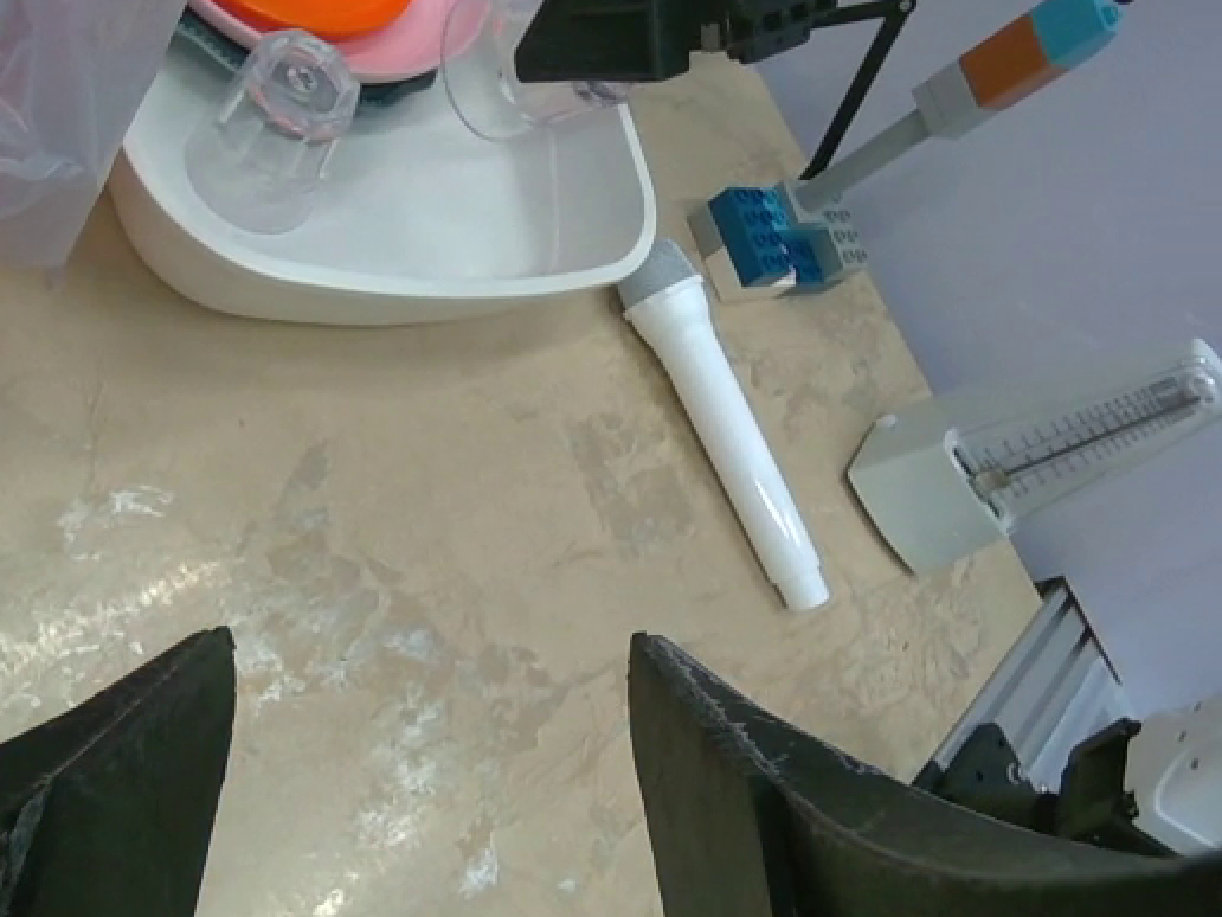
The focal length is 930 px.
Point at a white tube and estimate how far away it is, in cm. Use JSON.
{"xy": [671, 318], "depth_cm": 52.9}
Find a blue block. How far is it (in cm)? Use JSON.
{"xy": [1076, 22], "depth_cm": 47.3}
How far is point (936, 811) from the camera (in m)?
0.079
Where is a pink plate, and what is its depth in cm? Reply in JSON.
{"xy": [403, 50], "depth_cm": 47.5}
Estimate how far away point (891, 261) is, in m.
0.750
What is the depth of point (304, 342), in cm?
43.1
